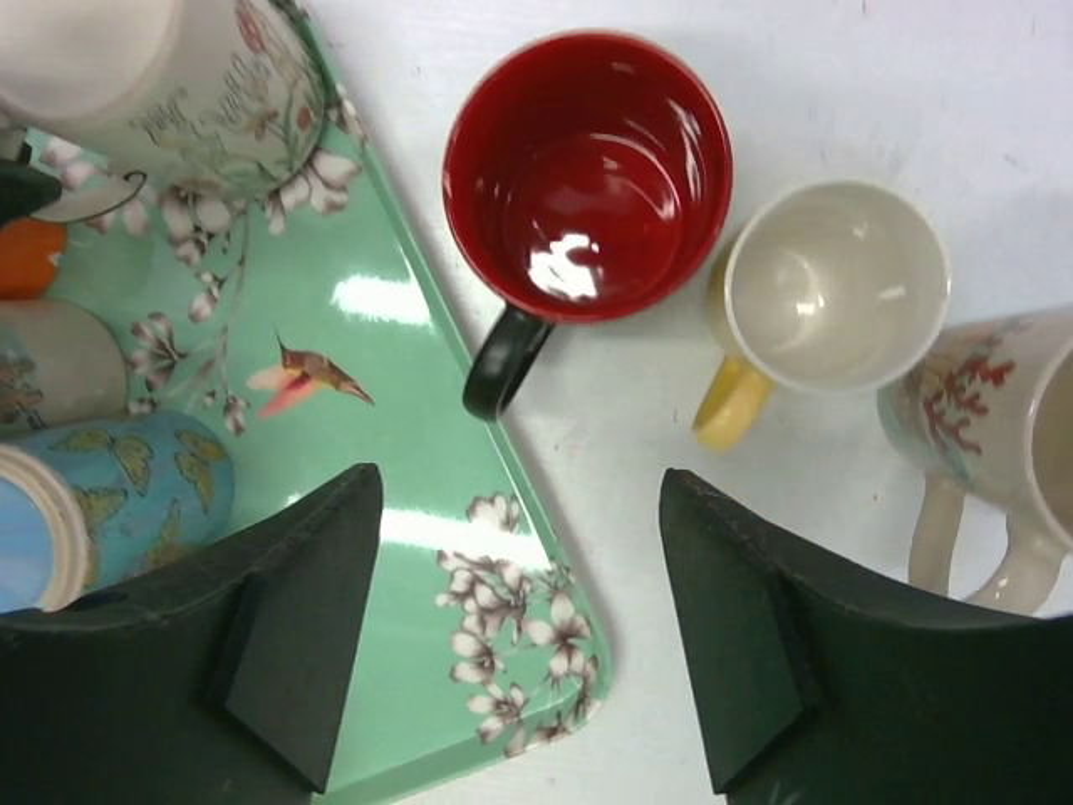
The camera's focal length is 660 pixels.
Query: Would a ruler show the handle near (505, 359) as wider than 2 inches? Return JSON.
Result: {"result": false}
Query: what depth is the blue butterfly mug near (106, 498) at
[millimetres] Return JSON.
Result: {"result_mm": 281}
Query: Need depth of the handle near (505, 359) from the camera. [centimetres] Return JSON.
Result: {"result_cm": 26}
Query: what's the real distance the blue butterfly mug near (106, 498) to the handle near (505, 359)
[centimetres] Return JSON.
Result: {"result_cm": 18}
